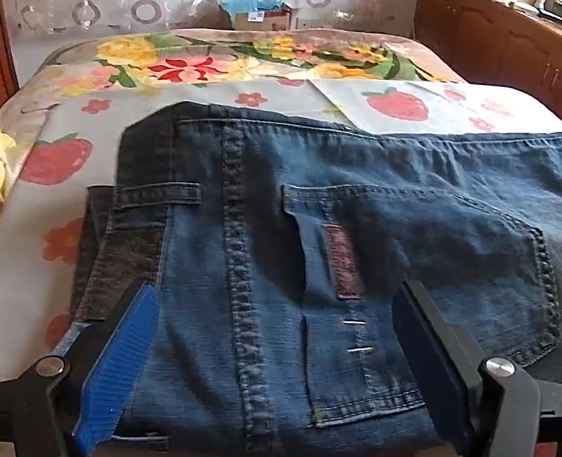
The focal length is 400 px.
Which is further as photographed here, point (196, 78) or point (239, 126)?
point (196, 78)

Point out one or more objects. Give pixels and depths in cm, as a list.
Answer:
- wooden cabinet (541, 58): 129.4 cm

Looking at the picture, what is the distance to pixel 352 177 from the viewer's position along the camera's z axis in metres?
0.265

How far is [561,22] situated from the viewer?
1340mm

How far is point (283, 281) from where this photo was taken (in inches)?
8.48

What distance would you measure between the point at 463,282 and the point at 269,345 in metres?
0.120

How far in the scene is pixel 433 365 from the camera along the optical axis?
84mm

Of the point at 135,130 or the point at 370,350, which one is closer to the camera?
the point at 370,350

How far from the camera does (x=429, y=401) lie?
0.274 ft

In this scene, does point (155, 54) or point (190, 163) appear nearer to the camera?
point (190, 163)

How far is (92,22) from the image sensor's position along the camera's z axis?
172.4cm

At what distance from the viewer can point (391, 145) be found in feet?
0.927

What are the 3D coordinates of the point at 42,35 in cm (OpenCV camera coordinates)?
(-129.9, -101.3, 168.6)

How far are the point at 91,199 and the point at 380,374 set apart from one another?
0.212 meters

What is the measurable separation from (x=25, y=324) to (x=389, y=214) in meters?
0.239

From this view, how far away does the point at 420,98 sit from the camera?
45.0 cm

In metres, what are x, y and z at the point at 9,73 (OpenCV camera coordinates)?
(-0.883, -0.478, 0.994)

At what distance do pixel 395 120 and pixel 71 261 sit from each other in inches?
13.30
